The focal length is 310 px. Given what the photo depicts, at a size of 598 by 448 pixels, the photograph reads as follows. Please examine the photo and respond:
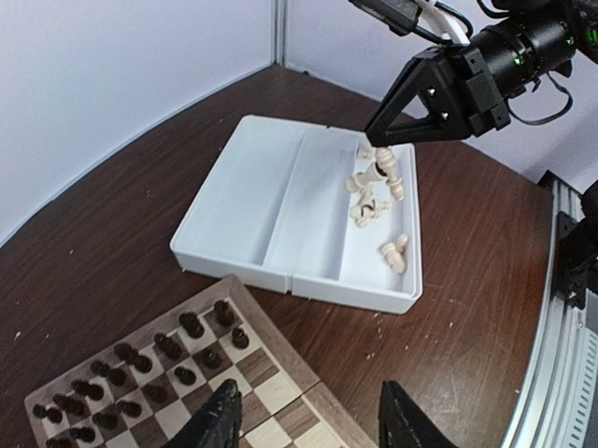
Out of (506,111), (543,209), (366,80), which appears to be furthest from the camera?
(366,80)

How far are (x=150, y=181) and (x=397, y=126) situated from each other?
14.54 inches

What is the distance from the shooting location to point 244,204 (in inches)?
16.23

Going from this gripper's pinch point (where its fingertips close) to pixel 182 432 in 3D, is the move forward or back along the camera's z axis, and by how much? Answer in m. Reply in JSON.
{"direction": "back", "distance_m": 0.032}

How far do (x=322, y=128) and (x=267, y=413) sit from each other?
39.7 centimetres

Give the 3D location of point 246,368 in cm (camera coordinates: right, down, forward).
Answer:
(-5.6, 12.3, 26.6)

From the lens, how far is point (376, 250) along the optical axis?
14.96 inches

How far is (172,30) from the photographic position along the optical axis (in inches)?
18.27

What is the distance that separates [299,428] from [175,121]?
1.779 ft

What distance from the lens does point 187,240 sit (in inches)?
13.80

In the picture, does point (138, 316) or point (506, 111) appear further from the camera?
point (138, 316)

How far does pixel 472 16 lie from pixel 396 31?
1.374 ft

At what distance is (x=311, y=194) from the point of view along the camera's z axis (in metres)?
0.432

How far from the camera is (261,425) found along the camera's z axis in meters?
0.235

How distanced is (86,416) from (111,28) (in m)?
0.540

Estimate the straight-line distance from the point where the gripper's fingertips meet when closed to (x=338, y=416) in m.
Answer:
0.187

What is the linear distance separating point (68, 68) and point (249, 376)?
506 mm

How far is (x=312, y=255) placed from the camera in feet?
1.220

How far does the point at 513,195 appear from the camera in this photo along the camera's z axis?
1.564 feet

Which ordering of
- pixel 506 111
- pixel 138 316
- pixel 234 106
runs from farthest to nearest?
pixel 234 106 > pixel 138 316 > pixel 506 111

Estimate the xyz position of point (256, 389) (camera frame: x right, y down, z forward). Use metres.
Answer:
(-0.046, 0.139, 0.254)

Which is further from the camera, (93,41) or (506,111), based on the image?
(93,41)

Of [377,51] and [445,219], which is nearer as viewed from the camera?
[445,219]

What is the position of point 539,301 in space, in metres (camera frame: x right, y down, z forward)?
(0.321, 0.095, 0.349)

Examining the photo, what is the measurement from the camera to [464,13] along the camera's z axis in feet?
1.431

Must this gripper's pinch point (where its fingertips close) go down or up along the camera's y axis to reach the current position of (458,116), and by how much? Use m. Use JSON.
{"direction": "up", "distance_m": 0.139}

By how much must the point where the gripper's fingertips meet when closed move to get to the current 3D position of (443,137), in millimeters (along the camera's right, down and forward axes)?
(102, -126, 125)
